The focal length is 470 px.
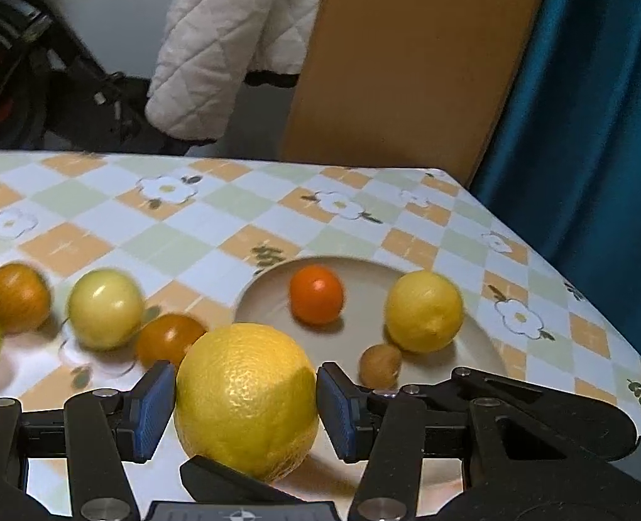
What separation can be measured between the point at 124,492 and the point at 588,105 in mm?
739

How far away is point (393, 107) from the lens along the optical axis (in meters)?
0.69

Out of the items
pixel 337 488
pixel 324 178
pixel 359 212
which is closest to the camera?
pixel 337 488

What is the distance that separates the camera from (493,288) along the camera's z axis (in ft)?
1.50

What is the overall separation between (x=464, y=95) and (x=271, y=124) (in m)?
0.61

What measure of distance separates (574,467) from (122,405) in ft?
0.32

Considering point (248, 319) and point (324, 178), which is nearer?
point (248, 319)

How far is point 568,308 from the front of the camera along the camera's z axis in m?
0.47

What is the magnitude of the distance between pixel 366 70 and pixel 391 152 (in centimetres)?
13.8

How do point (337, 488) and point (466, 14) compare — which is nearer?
point (337, 488)

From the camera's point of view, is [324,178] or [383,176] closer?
[324,178]

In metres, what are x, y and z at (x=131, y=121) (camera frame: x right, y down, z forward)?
(-0.430, -0.326, 1.000)

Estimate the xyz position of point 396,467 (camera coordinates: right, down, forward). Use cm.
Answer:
(1.4, 3.5, 7.5)

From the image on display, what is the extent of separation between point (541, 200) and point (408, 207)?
11.18 inches

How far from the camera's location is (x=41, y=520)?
5.0 centimetres

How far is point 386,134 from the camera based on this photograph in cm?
71.9

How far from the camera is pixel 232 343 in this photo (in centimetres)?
15.1

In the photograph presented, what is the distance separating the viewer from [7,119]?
102.3cm

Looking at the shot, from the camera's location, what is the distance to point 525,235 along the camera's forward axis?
718 mm

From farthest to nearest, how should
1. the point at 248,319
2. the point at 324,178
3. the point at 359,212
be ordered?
the point at 324,178
the point at 359,212
the point at 248,319

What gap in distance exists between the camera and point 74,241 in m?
0.33

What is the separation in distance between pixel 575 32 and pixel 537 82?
10.7 cm

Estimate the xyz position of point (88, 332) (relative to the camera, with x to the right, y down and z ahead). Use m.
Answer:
(-0.127, 0.040, 0.235)
